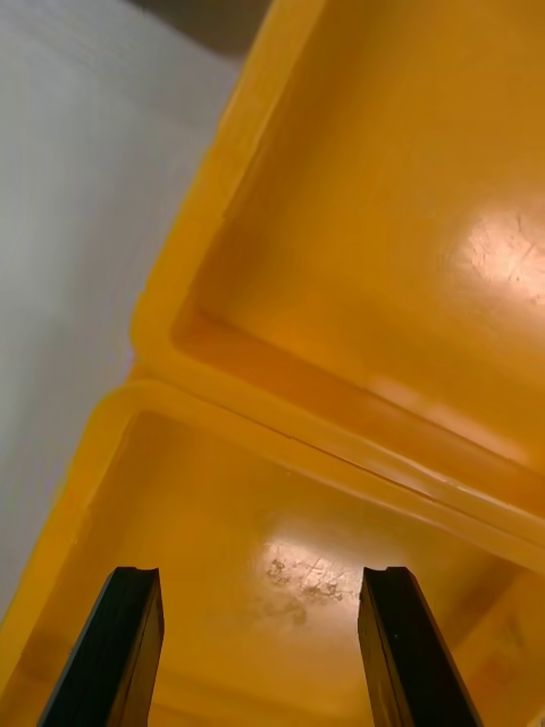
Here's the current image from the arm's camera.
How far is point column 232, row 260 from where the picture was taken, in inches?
about 9.5 in
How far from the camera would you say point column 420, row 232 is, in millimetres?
about 242 mm
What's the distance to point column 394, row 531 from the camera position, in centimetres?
about 30.9 cm
